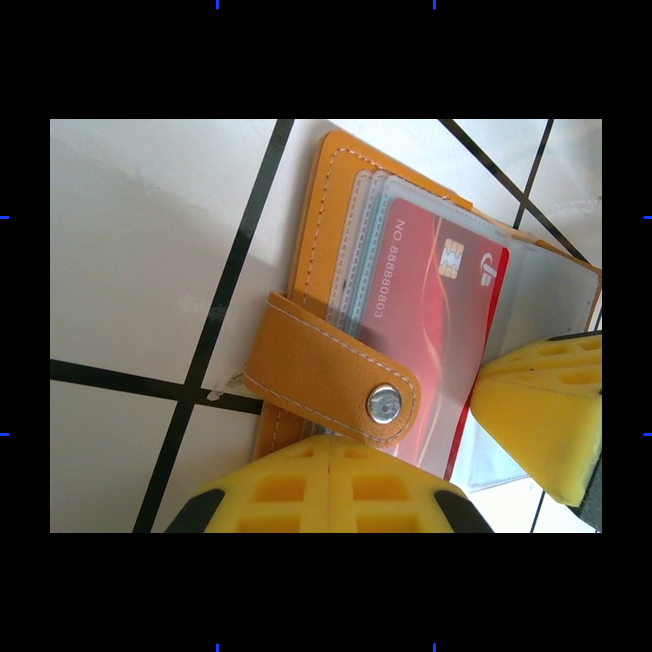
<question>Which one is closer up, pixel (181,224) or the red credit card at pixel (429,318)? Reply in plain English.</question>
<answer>The closer one is pixel (181,224).</answer>
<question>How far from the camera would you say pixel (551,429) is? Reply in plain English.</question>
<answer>It's 0.094 meters away.</answer>
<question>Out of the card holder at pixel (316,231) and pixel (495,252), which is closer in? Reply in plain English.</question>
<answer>The card holder at pixel (316,231), I think.</answer>
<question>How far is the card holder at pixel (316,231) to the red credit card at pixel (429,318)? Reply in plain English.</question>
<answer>Close to 0.044 meters.</answer>
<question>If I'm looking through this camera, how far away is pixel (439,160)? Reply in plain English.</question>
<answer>Depth: 0.108 meters.</answer>
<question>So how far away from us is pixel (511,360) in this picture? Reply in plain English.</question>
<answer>Its depth is about 0.120 meters.</answer>
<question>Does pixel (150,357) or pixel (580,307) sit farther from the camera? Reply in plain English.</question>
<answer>Pixel (580,307) is more distant.</answer>
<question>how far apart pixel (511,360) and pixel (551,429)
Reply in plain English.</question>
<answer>About 0.031 meters apart.</answer>
